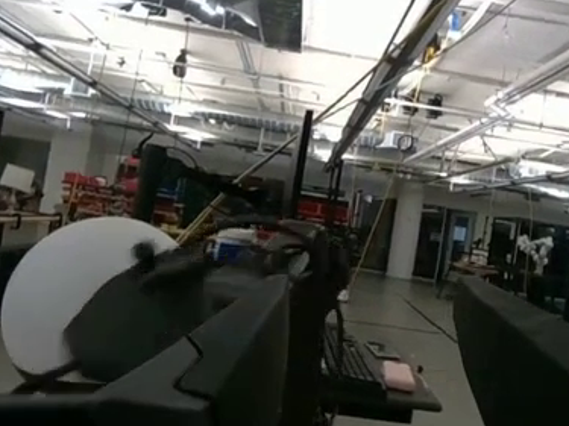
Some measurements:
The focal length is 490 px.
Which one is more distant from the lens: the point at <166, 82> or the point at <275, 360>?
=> That's the point at <166, 82>.
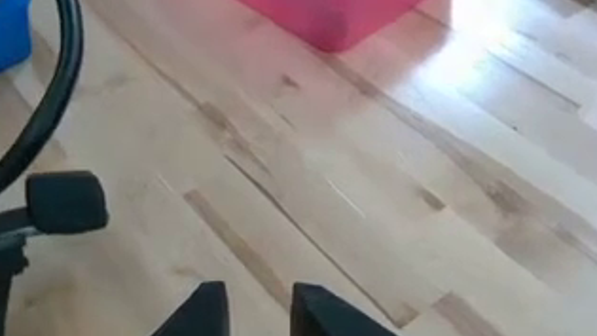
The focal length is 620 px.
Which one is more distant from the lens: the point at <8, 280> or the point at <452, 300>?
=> That's the point at <452, 300>.
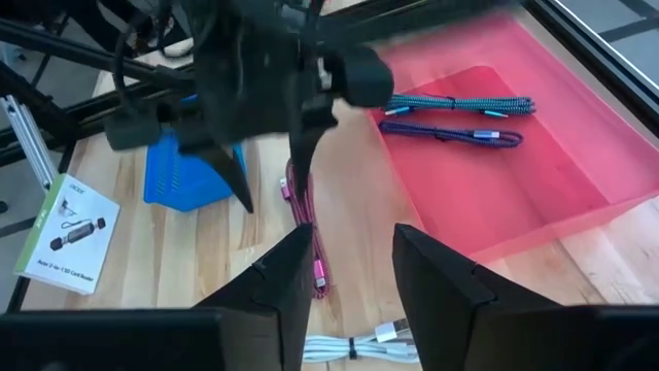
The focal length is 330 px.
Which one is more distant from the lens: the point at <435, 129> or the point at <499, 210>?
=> That's the point at <435, 129>.
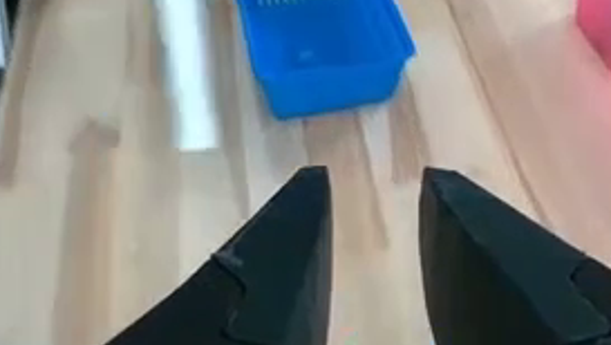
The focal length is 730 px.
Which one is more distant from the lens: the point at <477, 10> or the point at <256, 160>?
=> That's the point at <477, 10>.
